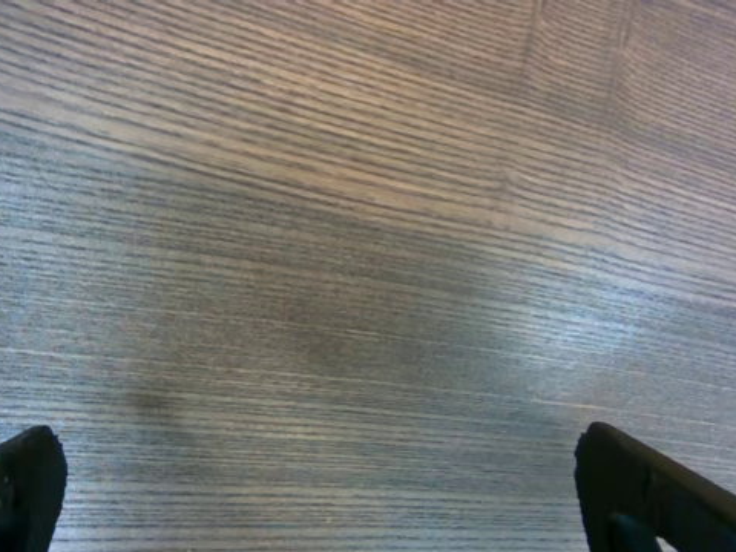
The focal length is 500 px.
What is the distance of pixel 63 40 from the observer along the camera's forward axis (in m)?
0.126

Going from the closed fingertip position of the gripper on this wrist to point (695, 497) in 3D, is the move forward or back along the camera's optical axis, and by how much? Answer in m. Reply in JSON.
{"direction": "back", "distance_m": 0.021}

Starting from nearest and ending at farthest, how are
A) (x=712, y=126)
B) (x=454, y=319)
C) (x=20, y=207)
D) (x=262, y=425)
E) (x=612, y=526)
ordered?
(x=612, y=526)
(x=20, y=207)
(x=262, y=425)
(x=454, y=319)
(x=712, y=126)

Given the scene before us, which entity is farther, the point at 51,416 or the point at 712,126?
the point at 712,126

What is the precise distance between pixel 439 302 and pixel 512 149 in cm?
5.8

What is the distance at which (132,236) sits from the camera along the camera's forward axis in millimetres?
133

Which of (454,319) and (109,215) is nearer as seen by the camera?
(109,215)

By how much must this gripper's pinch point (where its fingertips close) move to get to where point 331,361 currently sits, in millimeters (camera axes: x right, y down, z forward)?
(-2, -8, 59)

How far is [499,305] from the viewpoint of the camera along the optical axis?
0.567 feet

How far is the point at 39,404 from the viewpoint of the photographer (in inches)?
4.97

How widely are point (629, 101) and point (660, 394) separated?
0.110m

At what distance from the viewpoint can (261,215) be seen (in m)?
0.145

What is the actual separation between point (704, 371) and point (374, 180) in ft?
0.503

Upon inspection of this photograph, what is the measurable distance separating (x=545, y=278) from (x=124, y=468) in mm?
147

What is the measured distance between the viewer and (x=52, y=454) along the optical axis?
0.086 m

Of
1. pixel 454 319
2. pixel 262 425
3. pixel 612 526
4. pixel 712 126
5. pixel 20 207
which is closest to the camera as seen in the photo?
pixel 612 526

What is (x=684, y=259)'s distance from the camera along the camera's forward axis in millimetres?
200

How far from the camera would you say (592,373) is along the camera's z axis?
0.187 metres

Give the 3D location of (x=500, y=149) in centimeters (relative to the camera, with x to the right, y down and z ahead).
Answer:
(4.4, -4.2, 17.2)

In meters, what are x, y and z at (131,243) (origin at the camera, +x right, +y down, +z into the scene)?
(-0.066, -0.009, 0.133)

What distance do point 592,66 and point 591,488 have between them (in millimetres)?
149

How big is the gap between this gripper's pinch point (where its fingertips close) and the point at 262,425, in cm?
5.8

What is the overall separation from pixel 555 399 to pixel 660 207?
0.082 metres

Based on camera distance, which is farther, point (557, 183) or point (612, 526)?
point (557, 183)

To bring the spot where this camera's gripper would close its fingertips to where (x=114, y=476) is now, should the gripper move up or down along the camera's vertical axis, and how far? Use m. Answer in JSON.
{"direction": "down", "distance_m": 0.022}

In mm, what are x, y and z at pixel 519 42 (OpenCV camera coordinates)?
(51, -79, 173)

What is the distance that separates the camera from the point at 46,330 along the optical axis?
126 millimetres
